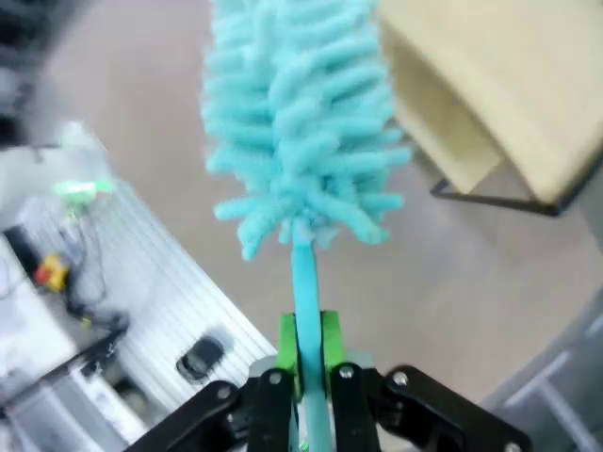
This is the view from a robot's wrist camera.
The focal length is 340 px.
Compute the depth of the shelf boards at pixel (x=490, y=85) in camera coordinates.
About 181 mm.
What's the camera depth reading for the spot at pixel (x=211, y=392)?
About 95 mm.
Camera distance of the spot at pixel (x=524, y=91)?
About 175 mm.
